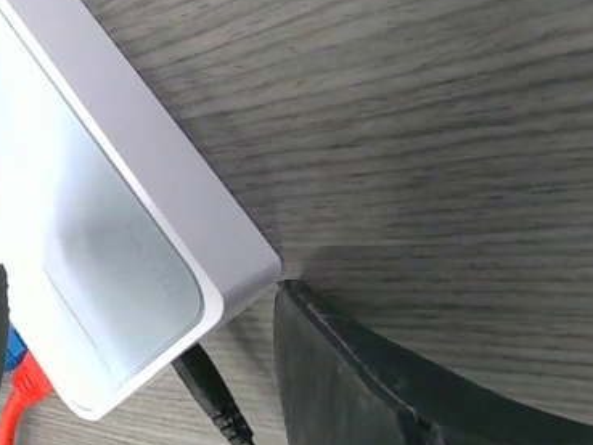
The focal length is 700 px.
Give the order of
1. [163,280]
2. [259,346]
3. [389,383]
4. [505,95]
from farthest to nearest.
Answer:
[259,346] > [163,280] > [505,95] > [389,383]

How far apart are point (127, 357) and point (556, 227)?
9.1 centimetres

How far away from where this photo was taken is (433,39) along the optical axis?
125 millimetres

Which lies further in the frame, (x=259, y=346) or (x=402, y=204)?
(x=259, y=346)

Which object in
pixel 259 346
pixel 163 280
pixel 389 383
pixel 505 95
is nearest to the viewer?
pixel 389 383

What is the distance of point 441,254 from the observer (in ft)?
0.446

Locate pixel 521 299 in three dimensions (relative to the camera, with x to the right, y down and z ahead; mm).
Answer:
(38, 13, 131)

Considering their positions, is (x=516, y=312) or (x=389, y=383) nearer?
(x=389, y=383)

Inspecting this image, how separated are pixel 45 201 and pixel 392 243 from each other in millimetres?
78

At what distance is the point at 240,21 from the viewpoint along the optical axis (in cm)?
14.2

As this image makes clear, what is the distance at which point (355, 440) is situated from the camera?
0.093m

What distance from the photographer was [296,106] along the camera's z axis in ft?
0.465

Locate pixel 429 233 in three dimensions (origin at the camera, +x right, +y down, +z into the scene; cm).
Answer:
(2.4, 0.2, 13.6)

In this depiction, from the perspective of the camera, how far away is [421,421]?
75mm

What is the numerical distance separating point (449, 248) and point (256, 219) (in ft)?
0.135

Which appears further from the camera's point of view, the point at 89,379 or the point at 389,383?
the point at 89,379

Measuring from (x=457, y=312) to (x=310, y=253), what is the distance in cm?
3.1

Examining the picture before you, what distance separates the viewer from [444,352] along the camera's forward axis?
14.1 cm

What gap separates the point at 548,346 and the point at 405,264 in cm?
2.7

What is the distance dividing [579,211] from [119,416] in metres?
0.139

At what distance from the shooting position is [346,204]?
0.143m

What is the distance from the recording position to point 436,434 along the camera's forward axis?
70 millimetres

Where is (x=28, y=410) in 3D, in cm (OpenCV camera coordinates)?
(-9.2, 6.6, 22.8)
